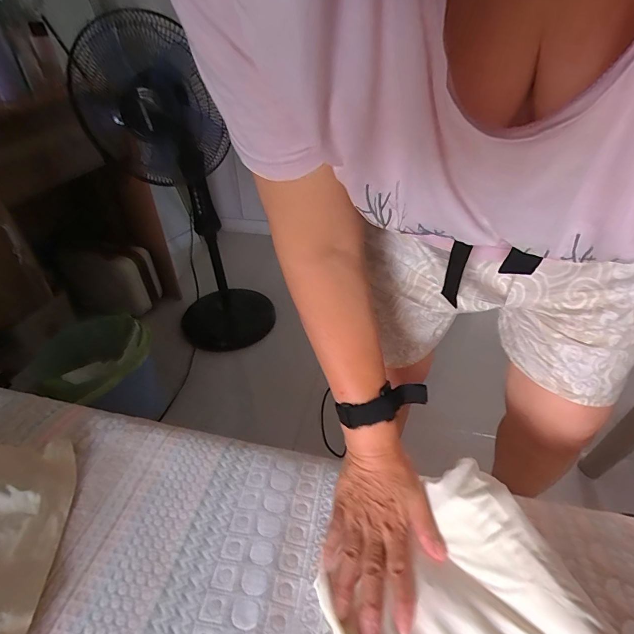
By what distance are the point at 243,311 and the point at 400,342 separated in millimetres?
982

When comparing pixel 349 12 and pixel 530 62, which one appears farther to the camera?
pixel 530 62

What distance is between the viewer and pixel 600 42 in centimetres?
19.1

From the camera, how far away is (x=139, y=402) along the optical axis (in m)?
1.031

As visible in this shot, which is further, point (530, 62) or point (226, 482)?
point (226, 482)

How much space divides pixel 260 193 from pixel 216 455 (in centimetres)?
31.2

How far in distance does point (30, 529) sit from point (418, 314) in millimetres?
478

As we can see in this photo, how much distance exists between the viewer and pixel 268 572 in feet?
1.137

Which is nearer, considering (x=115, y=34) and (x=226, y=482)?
(x=226, y=482)

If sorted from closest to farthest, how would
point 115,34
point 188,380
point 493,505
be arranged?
point 493,505 → point 115,34 → point 188,380

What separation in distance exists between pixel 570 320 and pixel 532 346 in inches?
2.48

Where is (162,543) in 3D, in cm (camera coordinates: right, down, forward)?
(-15.1, 22.2, 36.8)

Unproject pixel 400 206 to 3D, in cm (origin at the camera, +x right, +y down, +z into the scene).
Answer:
(6.5, -8.6, 29.0)

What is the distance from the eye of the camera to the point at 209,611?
1.067 ft

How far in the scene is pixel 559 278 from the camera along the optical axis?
414 millimetres

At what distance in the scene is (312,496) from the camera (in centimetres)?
40.7

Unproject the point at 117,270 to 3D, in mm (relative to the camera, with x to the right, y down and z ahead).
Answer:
(-700, -163, 1317)

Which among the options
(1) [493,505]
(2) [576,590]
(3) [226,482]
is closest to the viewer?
(2) [576,590]

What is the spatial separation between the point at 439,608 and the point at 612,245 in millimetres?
312

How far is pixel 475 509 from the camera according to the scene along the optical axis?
349 mm

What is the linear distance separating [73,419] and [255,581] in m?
0.317

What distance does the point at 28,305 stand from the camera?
3.385ft

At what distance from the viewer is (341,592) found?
1.063 feet
